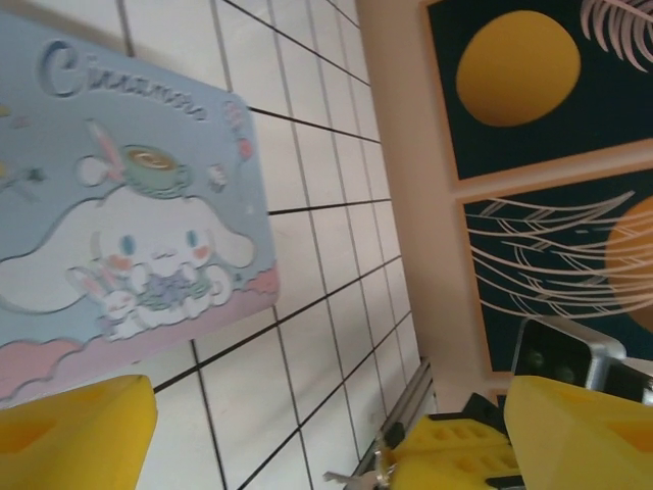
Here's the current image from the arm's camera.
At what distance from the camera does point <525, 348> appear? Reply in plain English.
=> From where the picture was taken, point <525, 348> is about 217 millimetres away.
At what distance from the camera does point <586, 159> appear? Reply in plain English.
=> From where the picture was taken, point <586, 159> is about 618 millimetres away.
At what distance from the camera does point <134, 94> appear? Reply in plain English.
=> From where the picture was taken, point <134, 94> is about 174 millimetres away.
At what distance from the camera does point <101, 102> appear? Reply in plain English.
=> From where the picture was taken, point <101, 102> is about 160 millimetres away.
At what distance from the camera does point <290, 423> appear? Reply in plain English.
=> From where the picture was taken, point <290, 423> is about 361 millimetres away.
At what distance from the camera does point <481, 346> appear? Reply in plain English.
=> From where the picture was taken, point <481, 346> is about 728 millimetres away.
